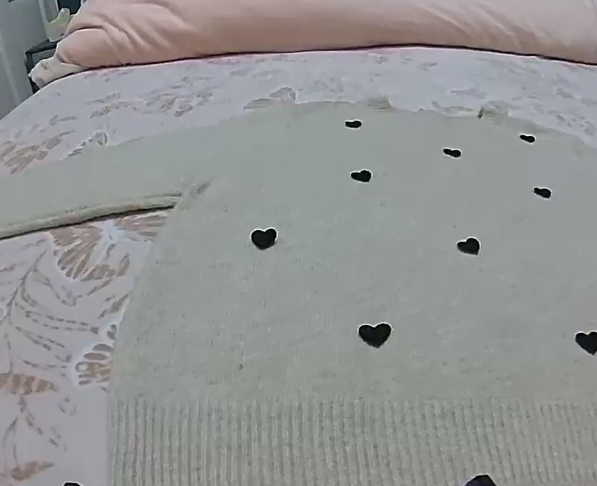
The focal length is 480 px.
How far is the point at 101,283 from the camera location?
36.2 centimetres

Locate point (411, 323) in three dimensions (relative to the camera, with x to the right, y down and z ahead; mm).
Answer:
(73, 50, 300)

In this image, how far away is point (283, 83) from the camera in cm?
76.4

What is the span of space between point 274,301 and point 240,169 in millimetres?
197

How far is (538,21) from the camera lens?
1.036 meters

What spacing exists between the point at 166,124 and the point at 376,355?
0.483 meters

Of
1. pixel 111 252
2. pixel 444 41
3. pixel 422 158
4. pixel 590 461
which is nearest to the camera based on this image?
pixel 590 461

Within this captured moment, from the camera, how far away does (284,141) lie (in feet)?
1.750

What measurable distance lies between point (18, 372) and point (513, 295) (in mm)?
356

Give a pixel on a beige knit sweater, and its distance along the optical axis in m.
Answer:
[432, 309], 0.311 m

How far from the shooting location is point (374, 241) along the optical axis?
37.4 cm

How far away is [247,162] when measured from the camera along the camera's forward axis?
488 millimetres

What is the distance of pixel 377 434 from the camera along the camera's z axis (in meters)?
0.231

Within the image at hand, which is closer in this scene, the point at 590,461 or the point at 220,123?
the point at 590,461

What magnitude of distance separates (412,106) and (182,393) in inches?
21.57

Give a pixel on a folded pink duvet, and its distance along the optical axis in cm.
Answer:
(354, 5), 93.5 cm

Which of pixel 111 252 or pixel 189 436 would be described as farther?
pixel 111 252

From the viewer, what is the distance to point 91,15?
0.976 m

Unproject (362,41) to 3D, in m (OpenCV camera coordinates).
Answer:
(0.138, -0.442, 0.970)
